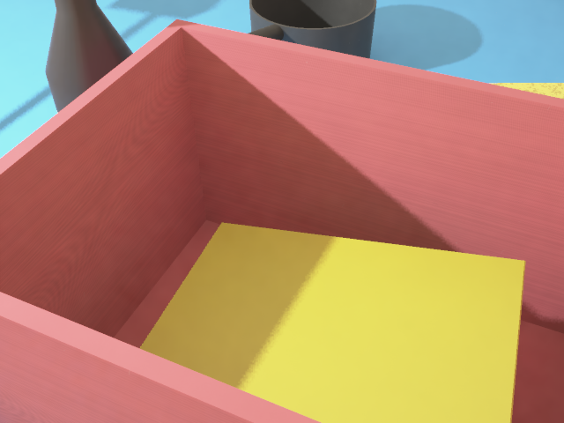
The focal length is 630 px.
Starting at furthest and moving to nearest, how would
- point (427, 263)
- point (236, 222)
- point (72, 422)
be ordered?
point (236, 222) > point (427, 263) > point (72, 422)

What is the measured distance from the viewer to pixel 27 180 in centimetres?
39.7

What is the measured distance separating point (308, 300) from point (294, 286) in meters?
0.02

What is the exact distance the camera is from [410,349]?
0.39m

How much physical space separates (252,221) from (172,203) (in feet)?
0.29

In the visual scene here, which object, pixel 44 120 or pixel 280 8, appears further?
pixel 280 8

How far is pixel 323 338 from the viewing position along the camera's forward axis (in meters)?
0.40

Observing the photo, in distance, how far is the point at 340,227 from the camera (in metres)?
0.58

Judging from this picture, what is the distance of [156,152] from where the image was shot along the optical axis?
0.53 m

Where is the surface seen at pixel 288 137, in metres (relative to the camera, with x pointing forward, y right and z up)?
(0.538, 0.006, 0.064)

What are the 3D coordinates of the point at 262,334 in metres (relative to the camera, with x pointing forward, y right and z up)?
(0.411, -0.013, -0.081)

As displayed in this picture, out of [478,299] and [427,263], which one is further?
[427,263]

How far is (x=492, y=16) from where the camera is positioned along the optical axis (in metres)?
1.00

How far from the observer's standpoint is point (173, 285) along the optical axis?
1.948ft

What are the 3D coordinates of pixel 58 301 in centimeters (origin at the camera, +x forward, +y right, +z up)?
(46.2, -16.5, -6.7)

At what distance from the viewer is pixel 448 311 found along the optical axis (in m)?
0.41

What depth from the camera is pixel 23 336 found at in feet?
0.99

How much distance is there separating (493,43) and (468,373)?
0.70 m

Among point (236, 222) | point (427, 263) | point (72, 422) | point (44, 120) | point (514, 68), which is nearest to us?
point (72, 422)

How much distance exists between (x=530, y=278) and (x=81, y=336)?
381 millimetres

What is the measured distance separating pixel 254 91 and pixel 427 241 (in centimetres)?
19.8

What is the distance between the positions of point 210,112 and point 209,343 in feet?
0.75
